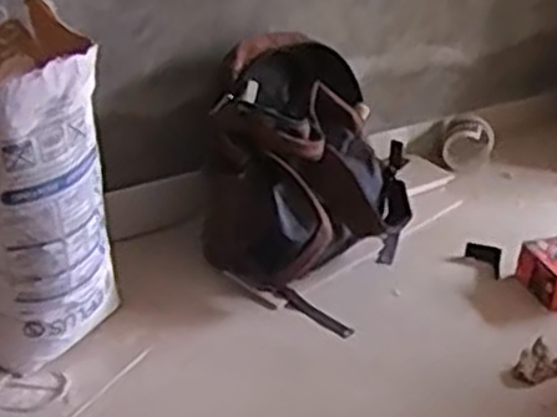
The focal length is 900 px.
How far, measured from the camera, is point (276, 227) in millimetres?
1637

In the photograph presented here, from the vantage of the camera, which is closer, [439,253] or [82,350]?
[82,350]

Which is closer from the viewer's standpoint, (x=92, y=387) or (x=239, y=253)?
(x=92, y=387)

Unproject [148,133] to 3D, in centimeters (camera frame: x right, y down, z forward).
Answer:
(-26.0, -15.0, 179.2)

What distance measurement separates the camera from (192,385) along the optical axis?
142.2 centimetres

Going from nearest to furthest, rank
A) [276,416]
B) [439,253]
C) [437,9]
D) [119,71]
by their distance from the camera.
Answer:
[276,416] < [119,71] < [439,253] < [437,9]

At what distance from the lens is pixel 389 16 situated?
6.562 ft

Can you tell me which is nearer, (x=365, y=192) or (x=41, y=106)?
(x=41, y=106)

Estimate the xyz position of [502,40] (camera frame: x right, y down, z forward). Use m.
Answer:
(0.575, -0.431, 2.295)

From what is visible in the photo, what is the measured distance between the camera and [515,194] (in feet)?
6.930

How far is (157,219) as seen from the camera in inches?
72.43

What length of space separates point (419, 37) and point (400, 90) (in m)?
0.129

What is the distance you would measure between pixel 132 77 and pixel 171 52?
0.093 meters

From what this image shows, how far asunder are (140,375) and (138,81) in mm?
570

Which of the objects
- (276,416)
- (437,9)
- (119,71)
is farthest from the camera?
(437,9)

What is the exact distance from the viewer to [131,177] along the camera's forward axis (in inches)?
72.36

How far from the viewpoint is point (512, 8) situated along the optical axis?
2.272 meters

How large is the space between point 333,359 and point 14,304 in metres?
0.534

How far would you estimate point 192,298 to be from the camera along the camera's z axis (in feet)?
5.433

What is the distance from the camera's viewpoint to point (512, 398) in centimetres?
145.6

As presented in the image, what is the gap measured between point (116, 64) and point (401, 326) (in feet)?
2.341

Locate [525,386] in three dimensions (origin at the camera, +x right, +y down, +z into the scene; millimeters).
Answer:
(405, 292, 1483)

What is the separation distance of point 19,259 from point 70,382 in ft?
0.754
